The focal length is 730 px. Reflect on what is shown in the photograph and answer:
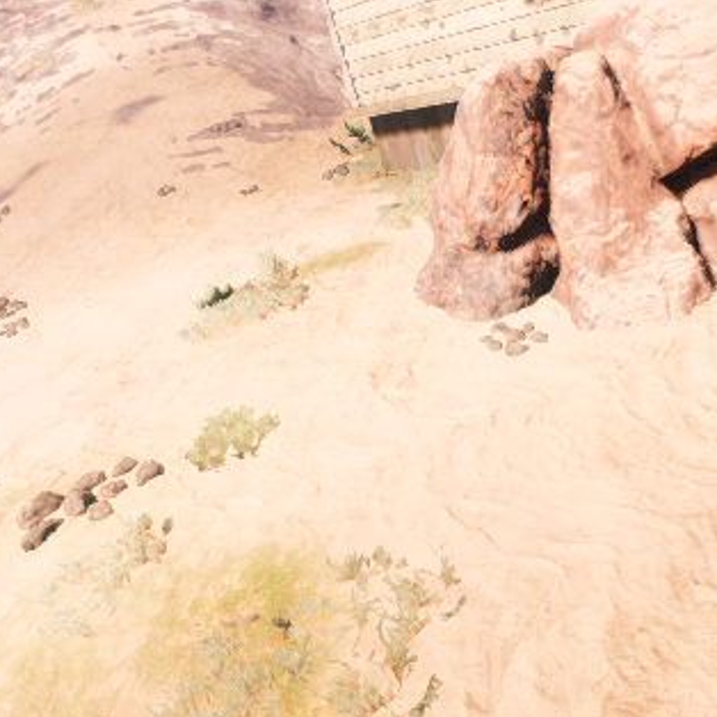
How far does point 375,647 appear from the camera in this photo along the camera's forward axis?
2.89 metres

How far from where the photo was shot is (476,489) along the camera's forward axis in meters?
3.59

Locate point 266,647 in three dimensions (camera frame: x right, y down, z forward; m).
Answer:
(-0.39, 1.24, 3.08)

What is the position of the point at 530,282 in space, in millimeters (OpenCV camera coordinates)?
(1281, -547, 5323)

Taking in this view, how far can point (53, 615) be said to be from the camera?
3.71 metres

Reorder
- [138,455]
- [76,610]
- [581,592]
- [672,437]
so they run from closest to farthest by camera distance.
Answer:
[581,592]
[672,437]
[76,610]
[138,455]

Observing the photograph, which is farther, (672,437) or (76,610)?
(76,610)

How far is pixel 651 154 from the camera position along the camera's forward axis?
4.91 metres

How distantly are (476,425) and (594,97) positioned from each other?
248cm

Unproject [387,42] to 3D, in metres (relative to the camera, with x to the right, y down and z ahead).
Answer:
(0.41, -4.11, 9.83)

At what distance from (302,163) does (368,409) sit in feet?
34.6

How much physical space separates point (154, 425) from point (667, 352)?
369 centimetres

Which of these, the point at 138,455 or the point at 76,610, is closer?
the point at 76,610

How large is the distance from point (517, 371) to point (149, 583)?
245cm

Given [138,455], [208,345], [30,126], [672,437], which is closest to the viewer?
[672,437]

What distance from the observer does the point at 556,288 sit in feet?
17.3

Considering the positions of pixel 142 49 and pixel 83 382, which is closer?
pixel 83 382

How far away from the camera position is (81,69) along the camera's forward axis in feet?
69.0

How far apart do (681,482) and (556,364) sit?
1433mm

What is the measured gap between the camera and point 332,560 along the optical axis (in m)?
3.46

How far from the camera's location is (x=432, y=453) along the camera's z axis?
3991mm

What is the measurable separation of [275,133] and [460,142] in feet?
37.8

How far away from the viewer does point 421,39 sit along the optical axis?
9379mm
